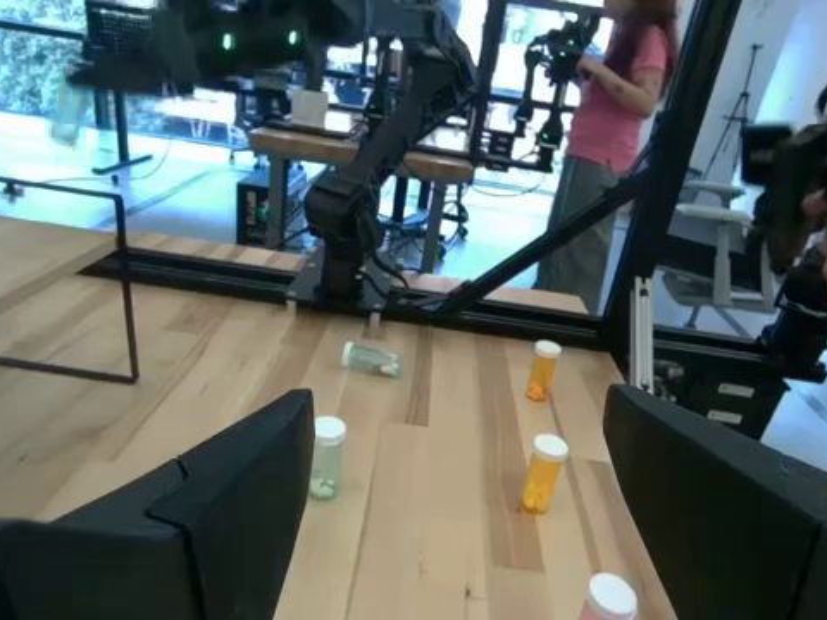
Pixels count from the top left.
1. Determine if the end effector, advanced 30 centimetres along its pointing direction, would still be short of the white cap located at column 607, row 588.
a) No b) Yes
a
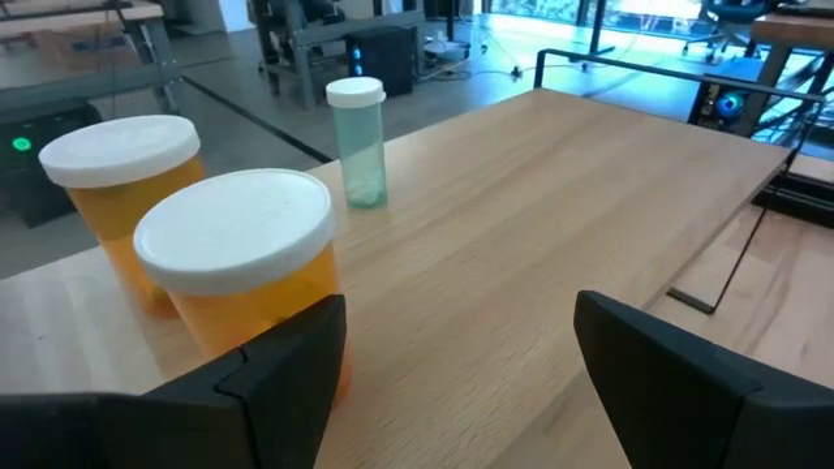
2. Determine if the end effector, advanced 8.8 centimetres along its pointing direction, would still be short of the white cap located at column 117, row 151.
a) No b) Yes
a
